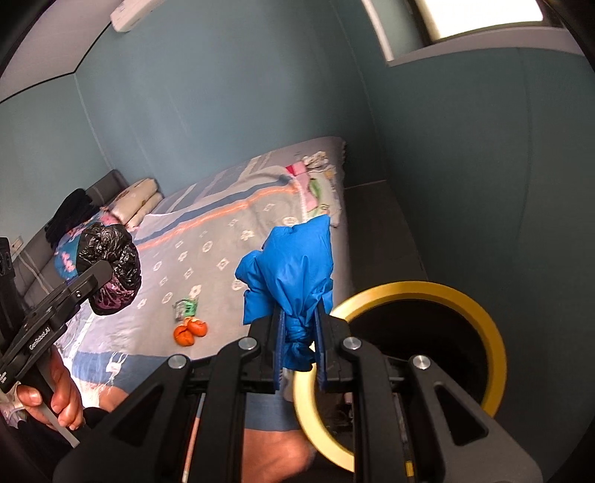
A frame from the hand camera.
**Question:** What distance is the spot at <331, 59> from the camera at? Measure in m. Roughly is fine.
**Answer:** approximately 1.2 m

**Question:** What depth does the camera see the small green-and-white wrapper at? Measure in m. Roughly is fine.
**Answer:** approximately 0.5 m

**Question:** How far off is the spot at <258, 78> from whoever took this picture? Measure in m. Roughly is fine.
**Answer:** approximately 1.3 m

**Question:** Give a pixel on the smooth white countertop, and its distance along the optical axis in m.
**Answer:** I can't tell, because I don't see any smooth white countertop.

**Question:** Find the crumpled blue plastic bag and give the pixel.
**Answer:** <294, 268>

